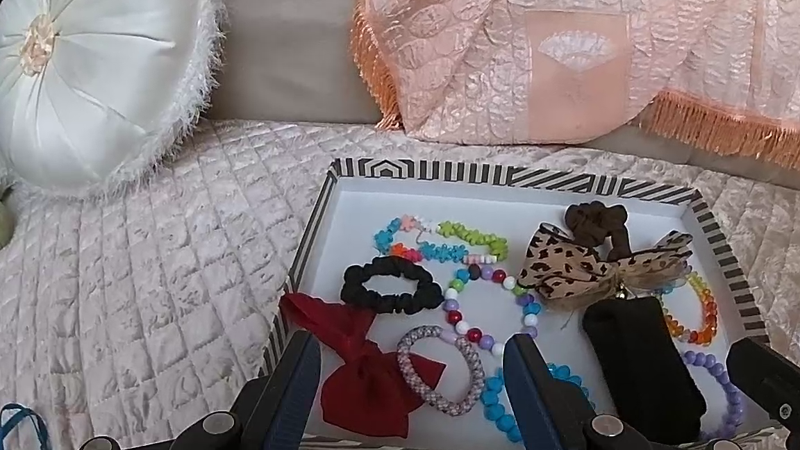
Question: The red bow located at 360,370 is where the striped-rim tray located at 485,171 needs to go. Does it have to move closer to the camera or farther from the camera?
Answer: Closer

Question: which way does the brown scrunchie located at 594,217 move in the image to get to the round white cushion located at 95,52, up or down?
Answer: Up

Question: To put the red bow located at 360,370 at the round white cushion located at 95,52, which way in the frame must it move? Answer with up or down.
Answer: Up

